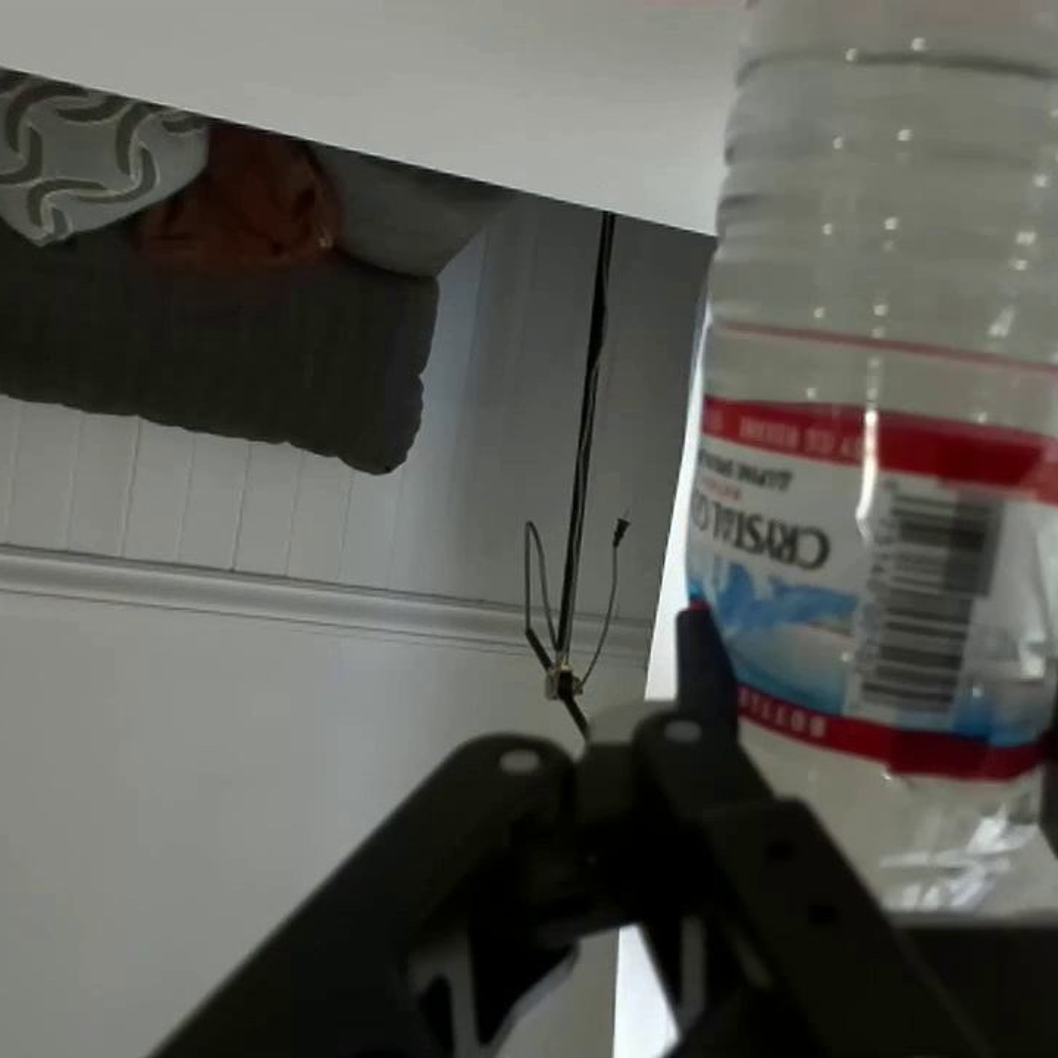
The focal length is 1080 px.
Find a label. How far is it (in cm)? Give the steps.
Location: (892, 531)
Endpoints: (862, 756), (909, 417)
Apparent span = √((909 - 862)² + (756 - 417)²) = 342 px
Actual span ≈ 4.2 cm
Distance from the camera = focal length · actual span / apparent span = 1080 · 4.2 / 342 = 13.3 cm
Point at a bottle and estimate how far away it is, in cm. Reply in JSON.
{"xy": [970, 137], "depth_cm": 12.0}
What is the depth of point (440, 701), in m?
1.86
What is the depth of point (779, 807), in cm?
10.0
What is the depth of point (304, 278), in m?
1.38
